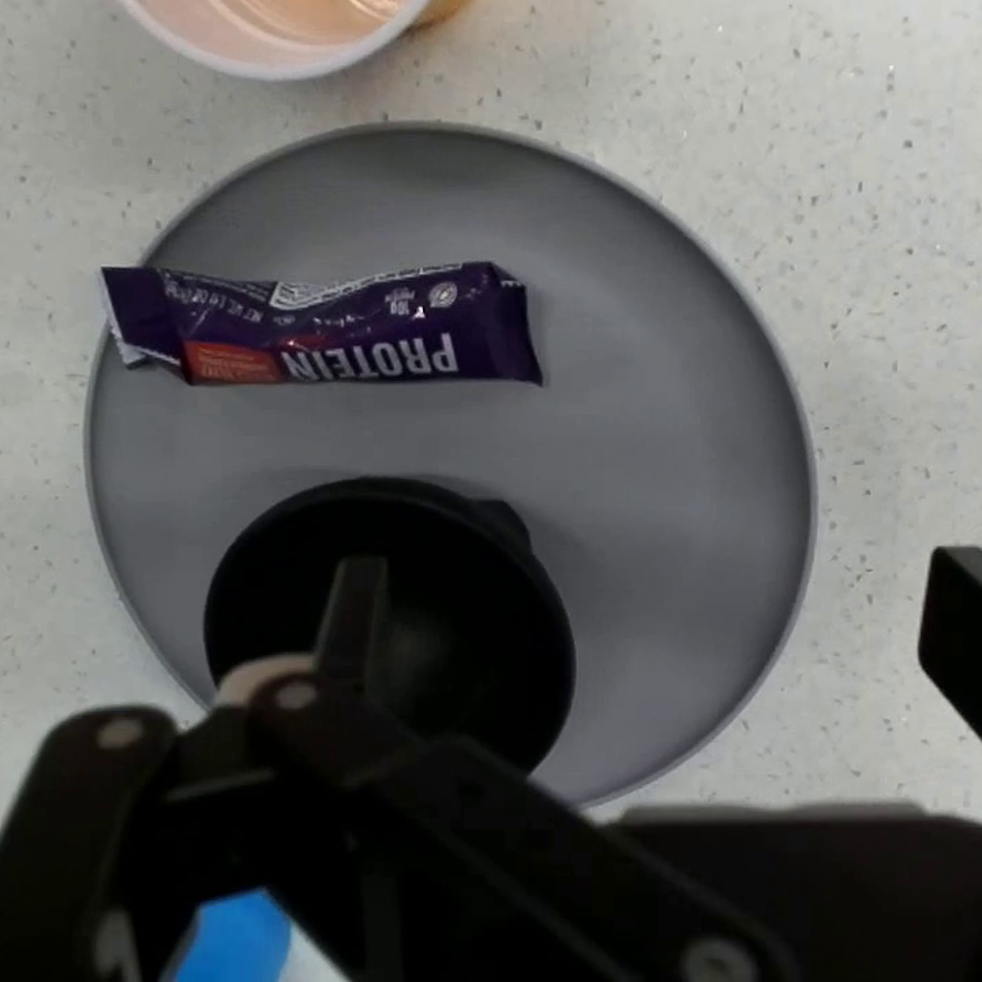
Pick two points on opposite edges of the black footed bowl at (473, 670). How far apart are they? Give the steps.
Physical size ~ 11.3 cm
Opposite edges: (227, 551), (573, 653)
Apparent size = sqrt((573 - 227)**2 + (653 - 551)**2) = 361 px
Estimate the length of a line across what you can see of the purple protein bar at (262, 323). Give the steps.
Physical size ~ 14.4 cm
Opposite edges: (112, 323), (528, 323)
Apparent size = 528 - 112 = 416 px
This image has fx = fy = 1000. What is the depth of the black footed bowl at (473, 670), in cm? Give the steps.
Depth = focal length * physical size / apparent size = 1000 * 11.3 / 361 = 31.3 cm
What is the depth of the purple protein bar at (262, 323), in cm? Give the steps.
Depth = focal length * physical size / apparent size = 1000 * 14.4 / 416 = 34.6 cm
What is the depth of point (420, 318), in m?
0.316
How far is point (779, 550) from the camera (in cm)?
34.7
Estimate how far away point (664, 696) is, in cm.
37.6
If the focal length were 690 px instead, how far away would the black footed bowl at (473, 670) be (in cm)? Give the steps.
Depth = focal length * physical size / apparent size = 690 * 11.3 / 361 = 21.6 cm
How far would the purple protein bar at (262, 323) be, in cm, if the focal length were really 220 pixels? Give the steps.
Depth = focal length * physical size / apparent size = 220 * 14.4 / 416 = 7.6 cm
